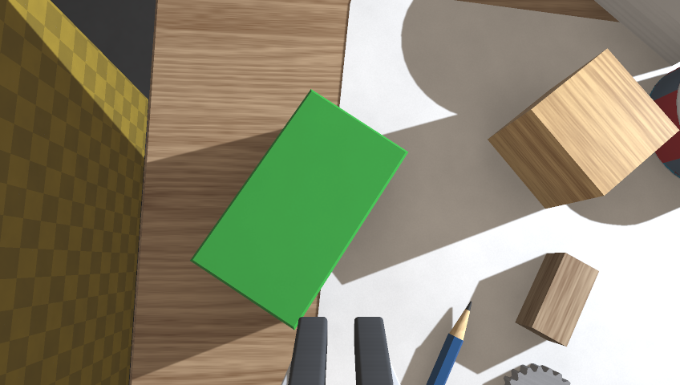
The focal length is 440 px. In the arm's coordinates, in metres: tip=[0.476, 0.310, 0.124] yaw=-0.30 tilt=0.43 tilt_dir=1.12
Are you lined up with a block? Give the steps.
Block: pixel (300, 208)
Going straight down, the gripper lands at: (321, 289)
Offset right in the image ≈ -0.012 m
Offset up in the image ≈ 0.041 m
Image right, in the arm's axes = (cos(yaw), sin(yaw)) = (cos(-0.30), sin(-0.30)) = (0.955, -0.296)
Image up, in the arm's axes = (-sin(yaw), cos(yaw)) = (0.296, 0.955)
Move = offset right * image right + offset up * image up = -0.012 * (0.955, -0.296) + 0.041 * (0.296, 0.955) = (0.001, 0.043) m
Goal = tip + move = (0.476, 0.310) + (0.001, 0.043) = (0.477, 0.353) m
Length of the move = sqrt(0.001^2 + 0.043^2) = 0.043 m
Lined up (within 0.02 m)? 0.043 >= 0.02, so no
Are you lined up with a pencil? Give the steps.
Pencil: pixel (450, 350)
Going straight down, the gripper lands at: (321, 289)
Offset right in the image ≈ 0.074 m
Offset up in the image ≈ -0.034 m
Image right, in the arm's axes = (cos(yaw), sin(yaw)) = (cos(-0.30), sin(-0.30)) = (0.955, -0.296)
Image up, in the arm's axes = (-sin(yaw), cos(yaw)) = (0.296, 0.955)
Move = offset right * image right + offset up * image up = 0.074 * (0.955, -0.296) + (-0.034) * (0.296, 0.955) = (0.061, -0.054) m
Goal = tip + move = (0.476, 0.310) + (0.061, -0.054) = (0.537, 0.256) m
Length of the move = sqrt(0.061^2 + (-0.054)^2) = 0.081 m
Lined up (within 0.02 m)? 0.081 >= 0.02, so no
